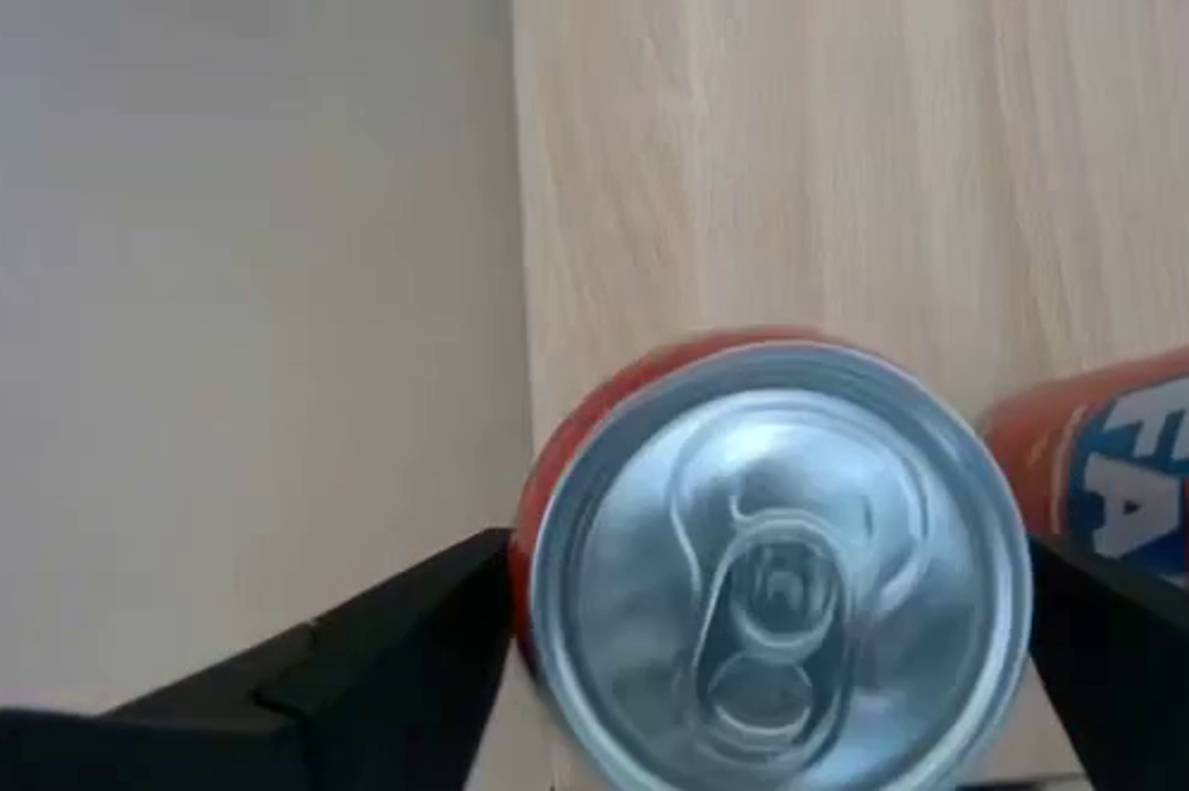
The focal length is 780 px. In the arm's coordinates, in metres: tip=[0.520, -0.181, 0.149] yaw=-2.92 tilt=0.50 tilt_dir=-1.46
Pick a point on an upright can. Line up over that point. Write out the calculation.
Upright can: pixel (766, 584)
Where the gripper would land: (770, 563)
Error right in the picture ≈ -0.004 m
Error up in the picture ≈ -0.002 m
Picture right, in the arm's axes = (cos(yaw), sin(yaw)) = (cos(-2.92), sin(-2.92)) = (-0.976, -0.220)
Picture up, in the arm's axes = (-sin(yaw), cos(yaw)) = (0.220, -0.976)
Move = error right × picture right + error up × picture up = -0.004 × (-0.976, -0.220) + (-0.002) × (0.220, -0.976) = (0.003, 0.003) m
New position = tip + move = (0.520, -0.181) + (0.003, 0.003) = (0.523, -0.178) m
Distance to move = √(0.003² + 0.003²) = 0.004 m
Lined up before the move (within 0.02 m)? 0.004 < 0.02, so yes
